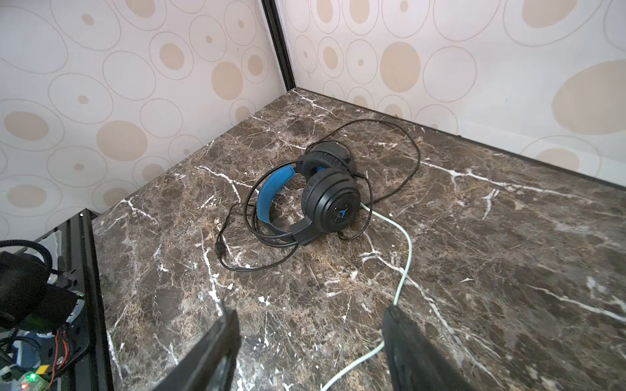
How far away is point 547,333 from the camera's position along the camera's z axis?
9.79 inches

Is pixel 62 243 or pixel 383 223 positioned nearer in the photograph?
pixel 383 223

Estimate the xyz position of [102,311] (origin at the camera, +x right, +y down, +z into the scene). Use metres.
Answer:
(-0.374, 0.197, 0.389)

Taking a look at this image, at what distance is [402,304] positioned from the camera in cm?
29.6

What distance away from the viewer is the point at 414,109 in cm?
55.0

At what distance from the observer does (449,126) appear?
0.508 metres

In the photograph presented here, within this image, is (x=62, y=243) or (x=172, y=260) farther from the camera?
(x=62, y=243)

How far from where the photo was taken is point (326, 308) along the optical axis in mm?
313

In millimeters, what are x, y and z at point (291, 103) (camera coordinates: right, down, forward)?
(-69, -281, 732)

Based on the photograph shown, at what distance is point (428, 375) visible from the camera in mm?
61

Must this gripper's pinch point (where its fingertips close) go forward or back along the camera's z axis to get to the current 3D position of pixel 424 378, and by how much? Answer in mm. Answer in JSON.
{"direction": "back", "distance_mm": 32}

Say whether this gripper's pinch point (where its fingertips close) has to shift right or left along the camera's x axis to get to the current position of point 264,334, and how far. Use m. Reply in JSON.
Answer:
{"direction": "left", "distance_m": 0.066}

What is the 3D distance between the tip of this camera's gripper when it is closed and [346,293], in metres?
0.247

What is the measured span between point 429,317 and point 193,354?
0.301 meters

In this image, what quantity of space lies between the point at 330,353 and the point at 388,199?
0.826 feet

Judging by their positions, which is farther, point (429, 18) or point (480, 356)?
point (429, 18)

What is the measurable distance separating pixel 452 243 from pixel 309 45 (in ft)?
2.128

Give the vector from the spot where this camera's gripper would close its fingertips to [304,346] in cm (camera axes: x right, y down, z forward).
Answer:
(-1.0, 13.9, 19.6)

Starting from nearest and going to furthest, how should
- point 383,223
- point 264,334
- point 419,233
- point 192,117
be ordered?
point 264,334, point 419,233, point 383,223, point 192,117

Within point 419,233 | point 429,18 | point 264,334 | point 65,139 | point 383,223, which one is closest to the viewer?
point 264,334

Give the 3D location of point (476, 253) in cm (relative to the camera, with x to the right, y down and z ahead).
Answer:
(23.6, 8.1, 31.7)

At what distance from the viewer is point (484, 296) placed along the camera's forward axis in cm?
28.2

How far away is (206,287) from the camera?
374 millimetres

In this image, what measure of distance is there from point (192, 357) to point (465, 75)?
1.848 feet

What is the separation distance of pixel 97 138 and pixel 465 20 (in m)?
0.842

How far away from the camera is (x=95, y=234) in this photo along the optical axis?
52.2cm

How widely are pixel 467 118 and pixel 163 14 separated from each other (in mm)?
751
